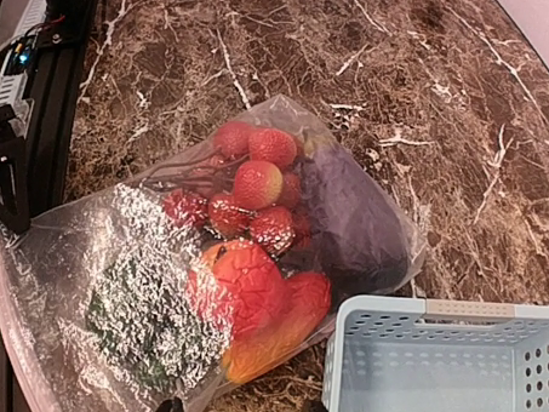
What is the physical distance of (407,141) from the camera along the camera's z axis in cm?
45.3

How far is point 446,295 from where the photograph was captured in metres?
0.369

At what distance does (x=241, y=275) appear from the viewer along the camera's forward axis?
0.868ft

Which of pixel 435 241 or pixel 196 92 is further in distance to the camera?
pixel 196 92

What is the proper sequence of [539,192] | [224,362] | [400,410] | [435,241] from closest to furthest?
[224,362] → [400,410] → [435,241] → [539,192]

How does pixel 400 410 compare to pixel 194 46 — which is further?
pixel 194 46

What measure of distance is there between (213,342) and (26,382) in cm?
14.3

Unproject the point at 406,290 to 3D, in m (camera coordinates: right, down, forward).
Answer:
(0.123, 0.077, 0.368)

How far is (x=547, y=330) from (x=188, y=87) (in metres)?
0.449

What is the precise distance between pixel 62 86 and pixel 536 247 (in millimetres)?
593

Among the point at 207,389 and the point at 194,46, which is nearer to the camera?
the point at 207,389

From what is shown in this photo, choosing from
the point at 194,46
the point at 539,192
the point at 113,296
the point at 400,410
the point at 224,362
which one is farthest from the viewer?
the point at 194,46

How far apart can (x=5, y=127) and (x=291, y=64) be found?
1.115ft

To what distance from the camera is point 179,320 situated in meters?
0.276

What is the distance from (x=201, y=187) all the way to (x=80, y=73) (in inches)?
11.09

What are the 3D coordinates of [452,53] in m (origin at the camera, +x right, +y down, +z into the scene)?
(0.263, -0.220, 0.543)

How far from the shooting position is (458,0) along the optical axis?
625 millimetres

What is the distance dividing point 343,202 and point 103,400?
0.230 metres

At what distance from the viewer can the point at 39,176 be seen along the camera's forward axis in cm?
39.3

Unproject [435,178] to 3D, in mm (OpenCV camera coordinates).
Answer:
(177, -30, 432)

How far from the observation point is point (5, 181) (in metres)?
0.298

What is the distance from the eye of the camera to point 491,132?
47.4cm

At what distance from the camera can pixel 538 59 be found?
1.865 ft
